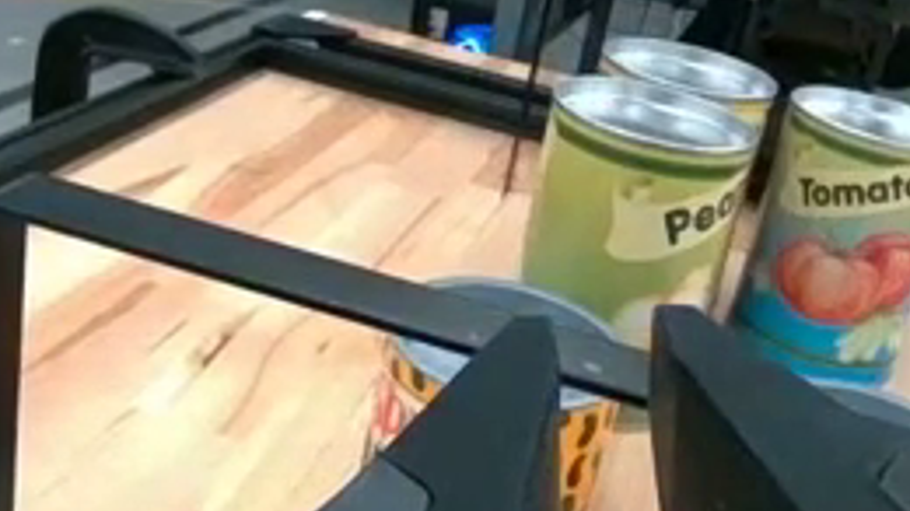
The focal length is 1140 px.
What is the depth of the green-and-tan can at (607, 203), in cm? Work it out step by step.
Actual span ≈ 6.3 cm
Opposite edges: (536, 185), (729, 236)
Span in the image = sqrt((729 - 536)^2 + (236 - 185)^2) = 200 px
Depth = focal length * actual span / span in the image = 1140 * 6.3 / 200 = 35.9 cm
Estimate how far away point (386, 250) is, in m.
0.567
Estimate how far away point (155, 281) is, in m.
0.490
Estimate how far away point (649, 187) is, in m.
0.339
